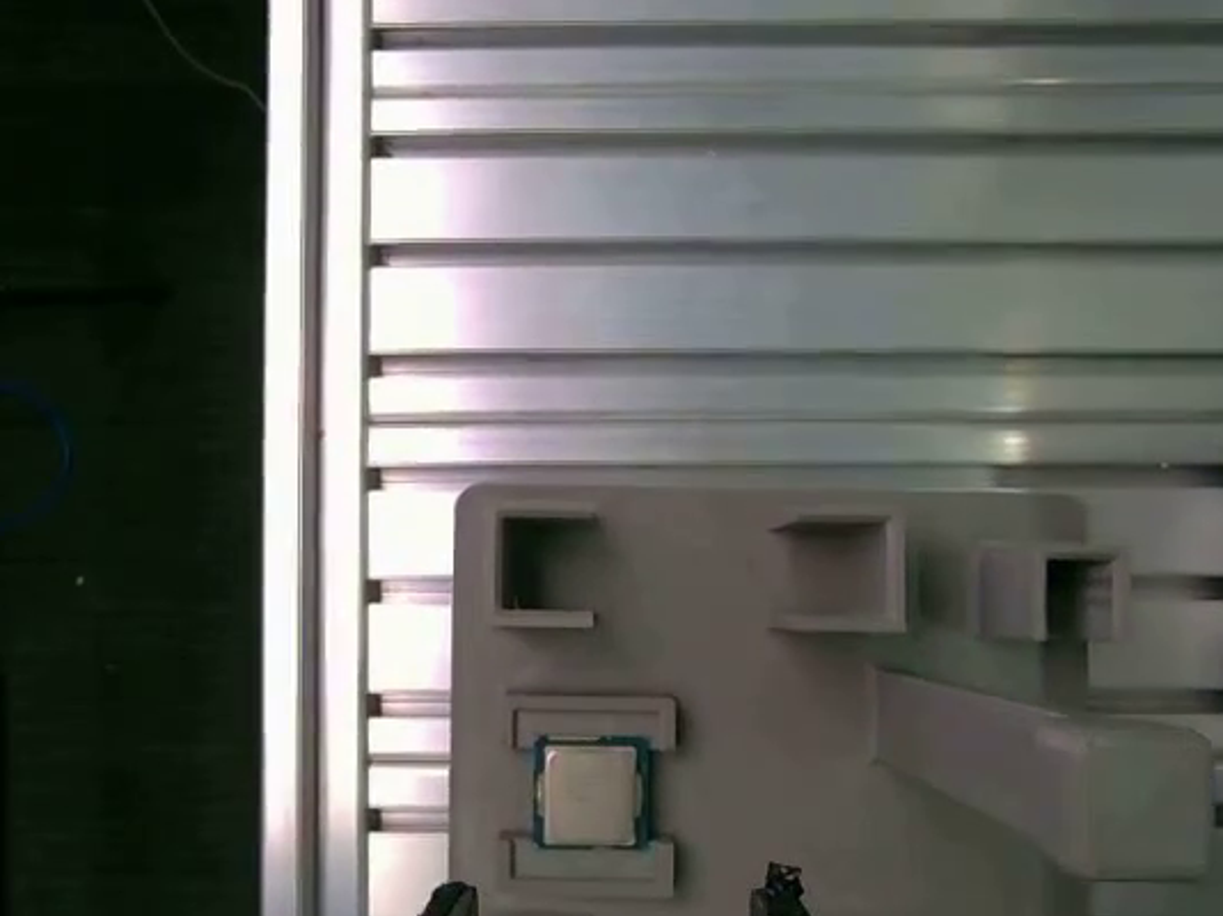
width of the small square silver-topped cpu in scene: 0.038 m.
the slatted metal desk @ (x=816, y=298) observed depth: 0.323 m.
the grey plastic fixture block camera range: 0.312 m.
